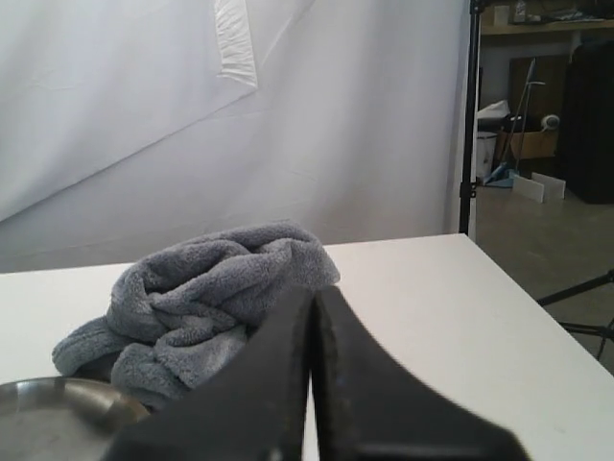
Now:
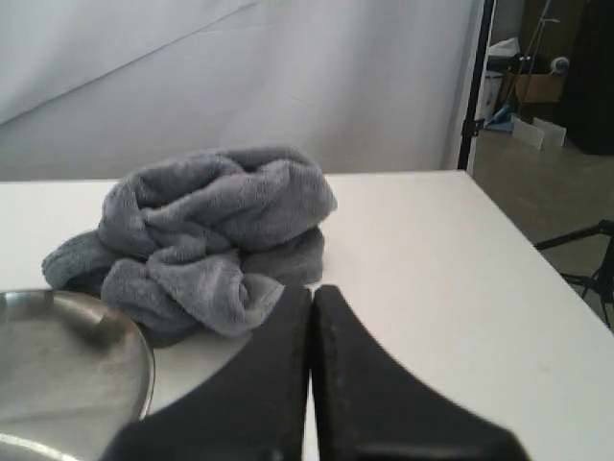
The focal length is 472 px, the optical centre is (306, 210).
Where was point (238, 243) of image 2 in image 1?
[244, 320]
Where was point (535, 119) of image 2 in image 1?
[534, 174]
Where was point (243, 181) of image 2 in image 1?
[246, 261]
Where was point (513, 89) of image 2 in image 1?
[508, 147]
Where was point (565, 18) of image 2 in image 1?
[550, 79]
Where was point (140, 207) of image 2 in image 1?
[148, 293]
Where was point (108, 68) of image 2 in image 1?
[117, 156]
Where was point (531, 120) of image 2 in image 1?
[530, 175]
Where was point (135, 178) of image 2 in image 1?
[143, 265]
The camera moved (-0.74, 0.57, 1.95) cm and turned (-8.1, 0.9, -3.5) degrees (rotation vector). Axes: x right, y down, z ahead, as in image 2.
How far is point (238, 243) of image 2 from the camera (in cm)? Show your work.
Match in image 1: (244, 320)
Lens distortion: small
With the camera's turn undone = (244, 320) rotated by (8.1, -0.9, 3.5) degrees = (233, 248)
Parallax in x = 233 - 238 = -5 px, too small to triangulate
Depth by eye ≈ 44.5 cm
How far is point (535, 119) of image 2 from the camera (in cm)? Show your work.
Match in image 1: (534, 174)
Lens distortion: small
With the camera's turn undone = (534, 174) rotated by (8.1, -0.9, 3.5) degrees = (533, 120)
Parallax in x = 533 - 535 = -2 px, too small to triangulate
Depth by eye ≈ 305.7 cm
